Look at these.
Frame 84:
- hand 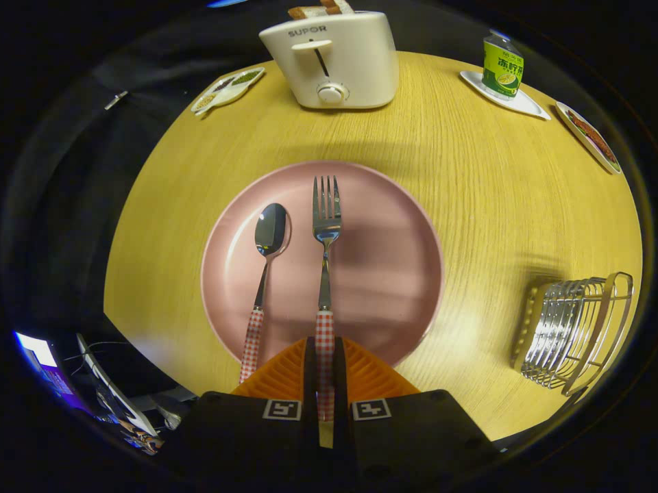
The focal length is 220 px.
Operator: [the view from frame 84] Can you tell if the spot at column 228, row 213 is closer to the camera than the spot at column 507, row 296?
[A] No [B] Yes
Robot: A
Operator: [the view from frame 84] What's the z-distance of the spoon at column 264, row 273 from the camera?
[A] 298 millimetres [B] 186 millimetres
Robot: B
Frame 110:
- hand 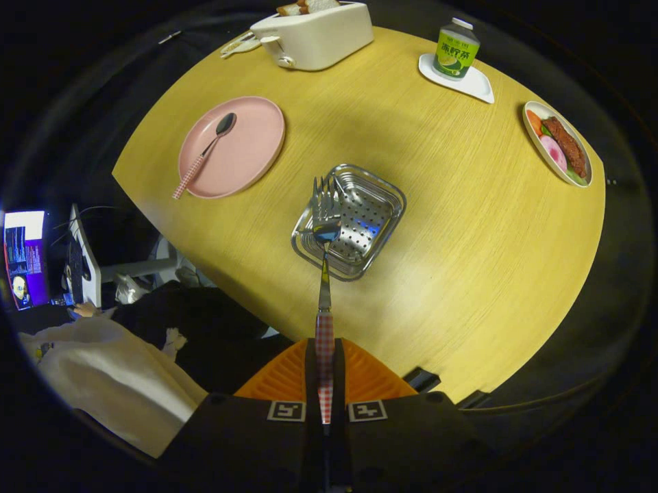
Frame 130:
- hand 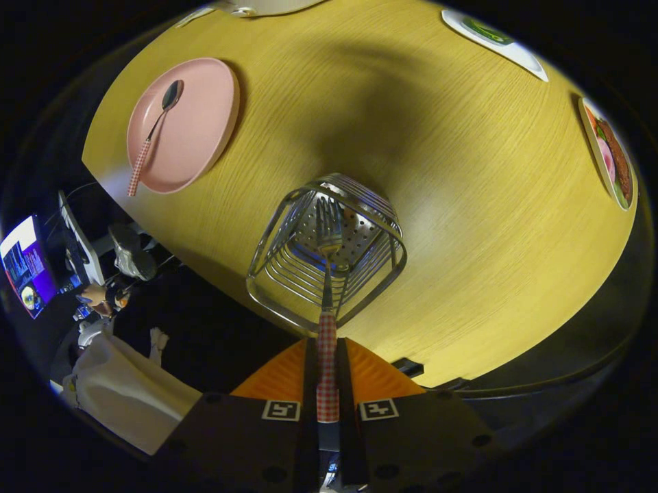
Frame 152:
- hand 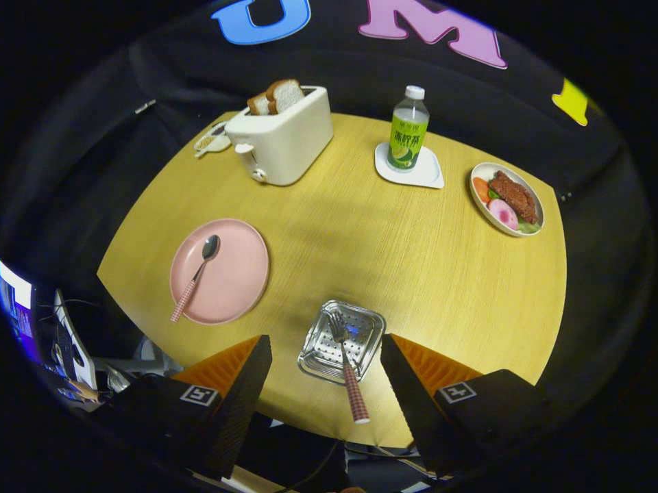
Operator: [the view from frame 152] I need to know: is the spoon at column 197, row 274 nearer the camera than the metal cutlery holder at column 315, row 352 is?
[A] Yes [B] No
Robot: B
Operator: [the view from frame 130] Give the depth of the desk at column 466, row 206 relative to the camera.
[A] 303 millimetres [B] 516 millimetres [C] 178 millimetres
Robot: C
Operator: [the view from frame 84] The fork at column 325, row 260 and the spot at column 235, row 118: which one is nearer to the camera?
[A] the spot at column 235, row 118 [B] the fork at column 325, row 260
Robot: B
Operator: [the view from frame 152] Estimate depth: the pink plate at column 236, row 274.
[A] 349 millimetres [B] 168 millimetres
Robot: A
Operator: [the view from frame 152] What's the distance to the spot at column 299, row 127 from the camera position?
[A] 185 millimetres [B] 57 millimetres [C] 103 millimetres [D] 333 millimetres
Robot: D
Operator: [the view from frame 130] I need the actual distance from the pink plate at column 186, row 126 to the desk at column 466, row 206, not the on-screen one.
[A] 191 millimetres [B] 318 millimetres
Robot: B
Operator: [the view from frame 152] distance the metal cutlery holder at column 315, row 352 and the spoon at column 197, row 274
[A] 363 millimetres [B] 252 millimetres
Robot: B
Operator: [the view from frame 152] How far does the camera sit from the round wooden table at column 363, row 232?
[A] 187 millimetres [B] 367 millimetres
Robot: B
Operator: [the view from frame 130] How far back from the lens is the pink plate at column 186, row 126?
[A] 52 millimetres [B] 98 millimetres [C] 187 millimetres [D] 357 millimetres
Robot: C
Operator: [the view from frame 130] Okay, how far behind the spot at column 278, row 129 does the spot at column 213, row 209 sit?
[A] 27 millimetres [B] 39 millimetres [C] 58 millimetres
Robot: C
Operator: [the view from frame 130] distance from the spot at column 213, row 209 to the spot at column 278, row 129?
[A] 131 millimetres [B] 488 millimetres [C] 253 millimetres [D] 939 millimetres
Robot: A
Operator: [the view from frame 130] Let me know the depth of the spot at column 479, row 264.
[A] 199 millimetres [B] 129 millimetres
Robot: A
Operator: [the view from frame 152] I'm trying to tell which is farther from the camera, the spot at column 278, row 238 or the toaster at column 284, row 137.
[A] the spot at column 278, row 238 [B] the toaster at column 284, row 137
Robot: A
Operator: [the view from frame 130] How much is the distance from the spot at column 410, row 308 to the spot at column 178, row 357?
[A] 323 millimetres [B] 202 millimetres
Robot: A
